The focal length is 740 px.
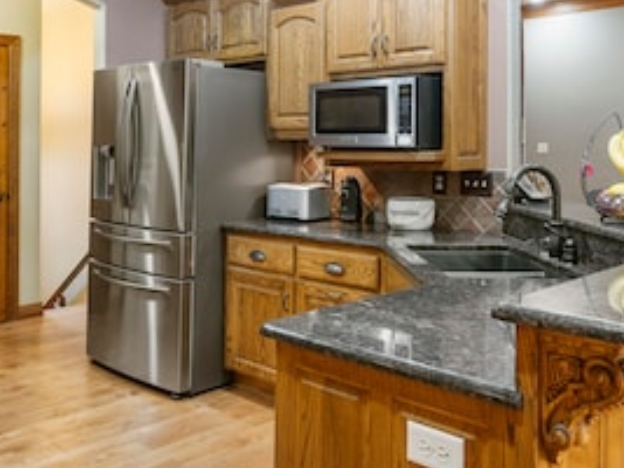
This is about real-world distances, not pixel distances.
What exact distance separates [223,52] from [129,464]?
2.47m

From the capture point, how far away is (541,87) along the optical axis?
31.0ft

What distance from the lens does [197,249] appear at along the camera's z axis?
3856mm

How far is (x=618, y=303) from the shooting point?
1.30 meters

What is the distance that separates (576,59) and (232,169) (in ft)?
21.3

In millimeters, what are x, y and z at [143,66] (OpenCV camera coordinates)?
(-925, -916, 3892)

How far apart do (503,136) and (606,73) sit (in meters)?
5.92

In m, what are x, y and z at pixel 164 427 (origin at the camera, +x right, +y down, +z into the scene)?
(-0.71, 0.90, 3.51)

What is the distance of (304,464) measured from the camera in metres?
1.72

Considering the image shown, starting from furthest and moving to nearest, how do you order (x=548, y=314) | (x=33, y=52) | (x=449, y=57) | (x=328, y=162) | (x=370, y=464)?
(x=33, y=52) > (x=328, y=162) > (x=449, y=57) > (x=370, y=464) > (x=548, y=314)

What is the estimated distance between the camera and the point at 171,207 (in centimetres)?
383

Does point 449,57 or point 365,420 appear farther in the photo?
point 449,57

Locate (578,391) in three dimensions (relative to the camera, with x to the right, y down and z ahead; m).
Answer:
(0.43, 0.25, 1.28)

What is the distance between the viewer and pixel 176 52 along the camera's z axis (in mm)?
4728

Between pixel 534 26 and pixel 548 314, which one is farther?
pixel 534 26

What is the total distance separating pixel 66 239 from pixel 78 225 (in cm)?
17

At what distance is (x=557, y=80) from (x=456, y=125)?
6363 mm

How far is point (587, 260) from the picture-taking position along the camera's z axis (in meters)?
2.65

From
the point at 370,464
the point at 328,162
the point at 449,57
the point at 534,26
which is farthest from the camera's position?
the point at 534,26

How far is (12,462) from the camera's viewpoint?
3061 millimetres

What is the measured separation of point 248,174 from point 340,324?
2473 mm

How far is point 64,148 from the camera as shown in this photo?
227 inches

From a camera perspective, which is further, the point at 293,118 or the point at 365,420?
the point at 293,118
